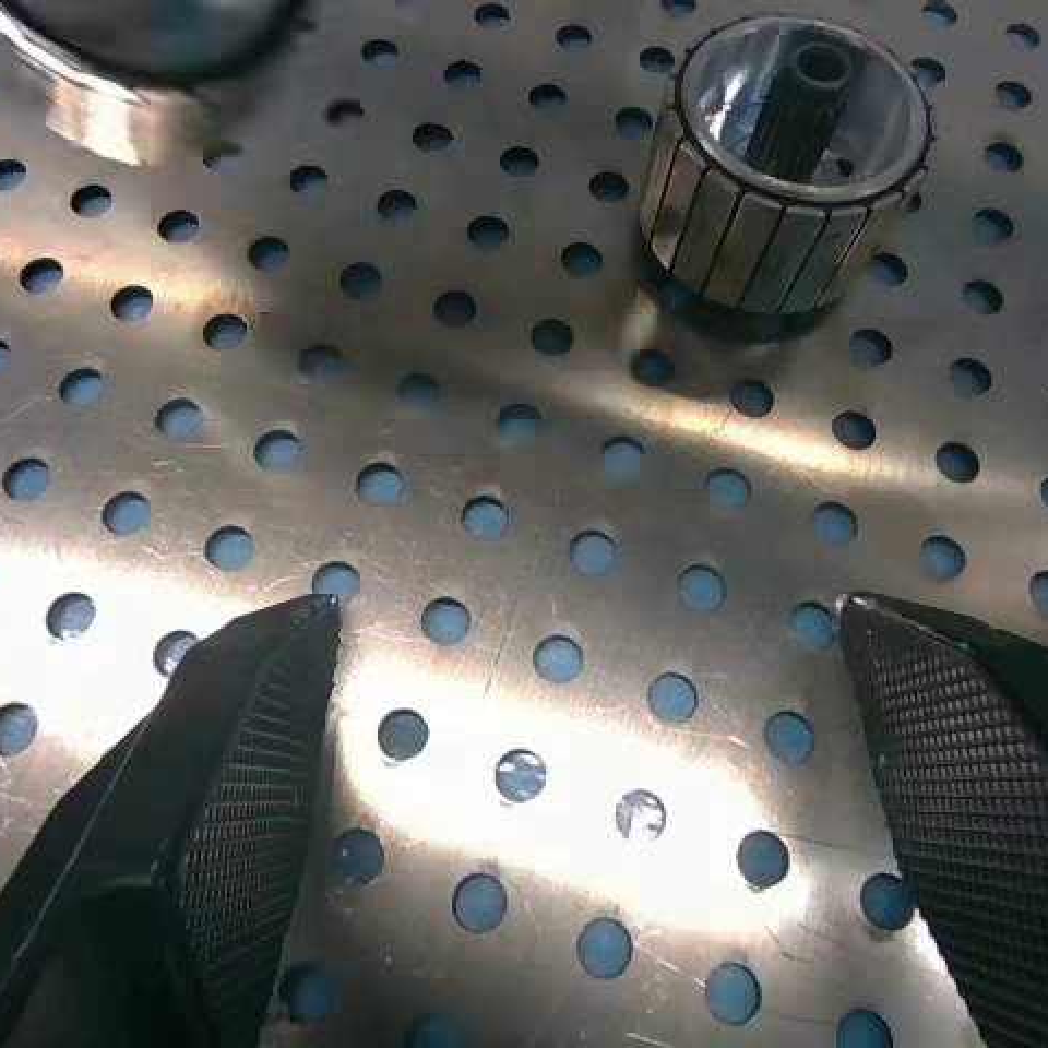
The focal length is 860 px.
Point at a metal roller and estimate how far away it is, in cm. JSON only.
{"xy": [793, 136], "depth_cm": 11.8}
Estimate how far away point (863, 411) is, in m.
0.129
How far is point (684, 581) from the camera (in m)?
0.115
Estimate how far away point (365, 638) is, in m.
0.110
